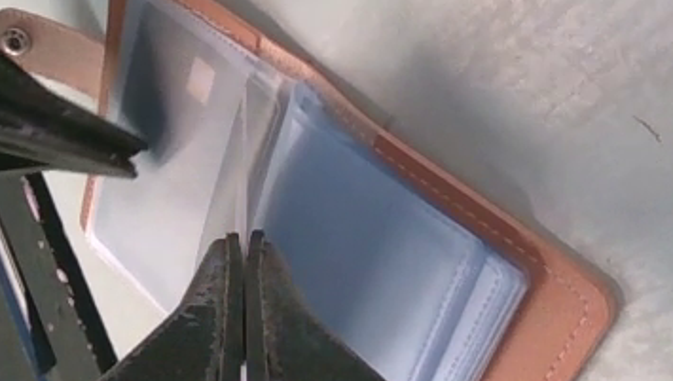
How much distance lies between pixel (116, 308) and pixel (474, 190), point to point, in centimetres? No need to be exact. 18
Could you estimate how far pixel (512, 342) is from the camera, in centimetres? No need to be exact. 16
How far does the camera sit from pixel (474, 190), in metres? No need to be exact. 0.17
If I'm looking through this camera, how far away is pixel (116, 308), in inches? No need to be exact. 12
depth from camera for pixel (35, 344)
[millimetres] 353
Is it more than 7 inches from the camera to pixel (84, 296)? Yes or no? yes
